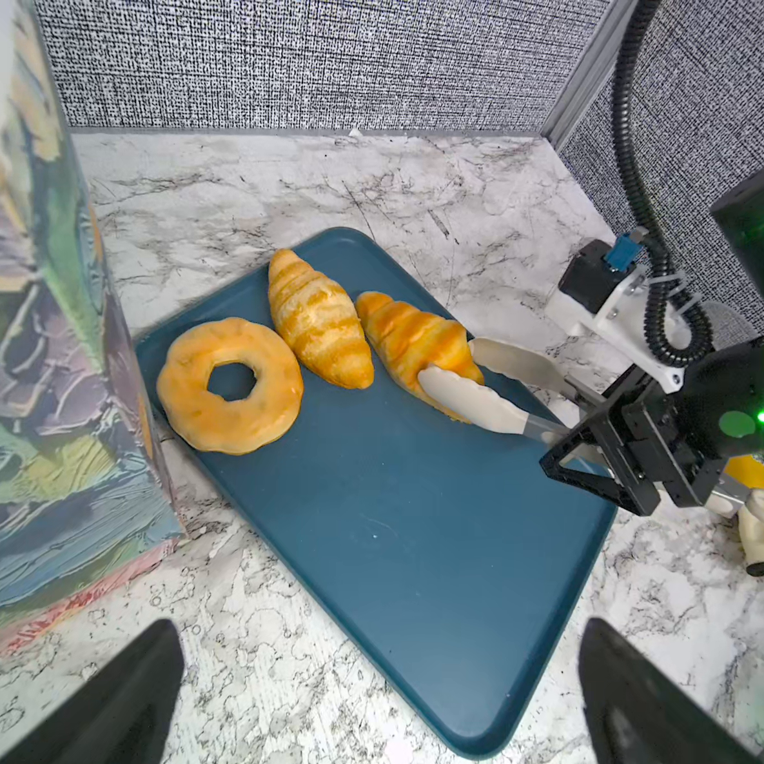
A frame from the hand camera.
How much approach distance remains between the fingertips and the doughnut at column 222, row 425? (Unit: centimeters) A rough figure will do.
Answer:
~20 cm
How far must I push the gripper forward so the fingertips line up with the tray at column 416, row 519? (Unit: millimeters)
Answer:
~203 mm
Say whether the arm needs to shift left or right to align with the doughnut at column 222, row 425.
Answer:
left
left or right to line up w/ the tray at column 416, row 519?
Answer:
right
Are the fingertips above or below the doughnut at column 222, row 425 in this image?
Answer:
below
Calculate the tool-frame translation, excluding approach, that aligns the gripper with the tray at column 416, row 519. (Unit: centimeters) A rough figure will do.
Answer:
right: 3 cm; down: 15 cm
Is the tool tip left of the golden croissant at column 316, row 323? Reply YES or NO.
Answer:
NO
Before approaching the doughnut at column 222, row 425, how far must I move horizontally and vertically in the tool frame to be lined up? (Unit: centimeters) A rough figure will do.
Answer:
left: 11 cm; down: 7 cm
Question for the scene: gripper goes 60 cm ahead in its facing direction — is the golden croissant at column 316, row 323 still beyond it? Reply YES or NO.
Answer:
NO
